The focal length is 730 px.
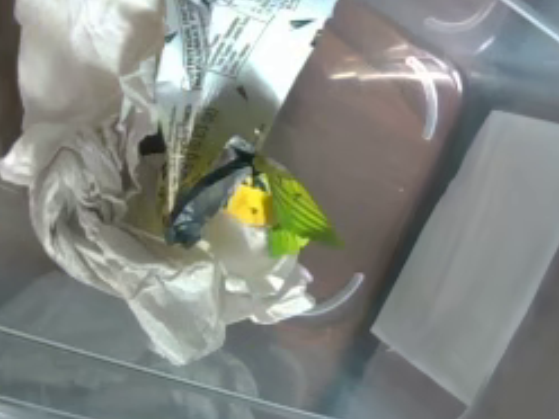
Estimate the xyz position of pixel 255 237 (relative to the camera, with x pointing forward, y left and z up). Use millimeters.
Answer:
(215, 7, -8)

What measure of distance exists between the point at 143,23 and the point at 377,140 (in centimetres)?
11.1

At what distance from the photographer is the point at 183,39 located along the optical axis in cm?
17.1

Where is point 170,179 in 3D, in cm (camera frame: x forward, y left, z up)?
(17.8, 2.7, 0.7)

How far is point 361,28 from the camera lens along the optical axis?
0.249 meters

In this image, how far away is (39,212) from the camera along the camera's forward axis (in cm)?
18.0

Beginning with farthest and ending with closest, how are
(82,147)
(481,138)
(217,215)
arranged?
(481,138) → (217,215) → (82,147)

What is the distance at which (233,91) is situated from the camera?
19.6cm

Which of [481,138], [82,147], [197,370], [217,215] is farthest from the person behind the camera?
[481,138]

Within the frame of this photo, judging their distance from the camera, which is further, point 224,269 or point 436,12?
point 436,12

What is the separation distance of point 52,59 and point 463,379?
15.3 cm

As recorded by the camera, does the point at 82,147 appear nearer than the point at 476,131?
Yes

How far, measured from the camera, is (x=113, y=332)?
23.5cm

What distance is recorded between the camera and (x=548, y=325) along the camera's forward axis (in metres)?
0.215

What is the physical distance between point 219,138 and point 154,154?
0.017 m

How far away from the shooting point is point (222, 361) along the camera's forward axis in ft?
0.801

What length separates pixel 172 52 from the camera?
17.0 centimetres

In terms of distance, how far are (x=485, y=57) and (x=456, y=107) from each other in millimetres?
23

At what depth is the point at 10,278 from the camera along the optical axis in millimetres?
222

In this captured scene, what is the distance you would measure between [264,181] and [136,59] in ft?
0.146

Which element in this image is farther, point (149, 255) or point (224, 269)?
point (224, 269)

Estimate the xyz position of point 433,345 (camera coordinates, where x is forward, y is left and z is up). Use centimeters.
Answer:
(24.5, -5.0, -4.5)

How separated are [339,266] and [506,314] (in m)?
0.064
